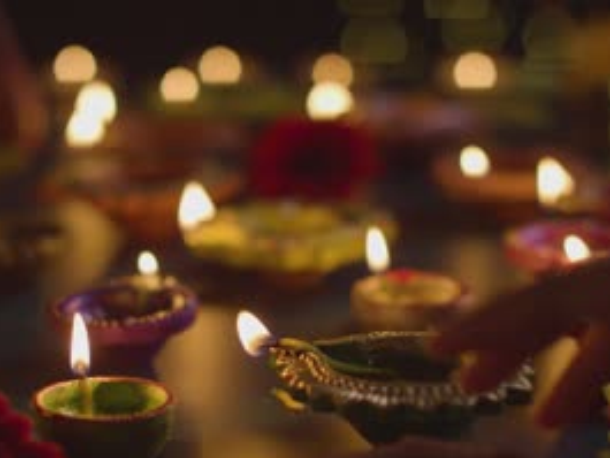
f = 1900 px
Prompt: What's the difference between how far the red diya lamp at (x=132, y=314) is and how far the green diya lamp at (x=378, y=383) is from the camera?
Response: about 10.4 centimetres

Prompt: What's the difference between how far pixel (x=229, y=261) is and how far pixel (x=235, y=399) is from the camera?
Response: about 13.7 centimetres

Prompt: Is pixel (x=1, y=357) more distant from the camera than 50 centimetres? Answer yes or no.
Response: yes

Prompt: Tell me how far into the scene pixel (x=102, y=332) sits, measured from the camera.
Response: about 69.0 centimetres

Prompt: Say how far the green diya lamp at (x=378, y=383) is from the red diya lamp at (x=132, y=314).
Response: about 13.7 centimetres

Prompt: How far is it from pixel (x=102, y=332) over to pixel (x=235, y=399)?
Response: about 5.5 centimetres

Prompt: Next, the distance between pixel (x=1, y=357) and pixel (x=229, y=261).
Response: about 13.2 centimetres

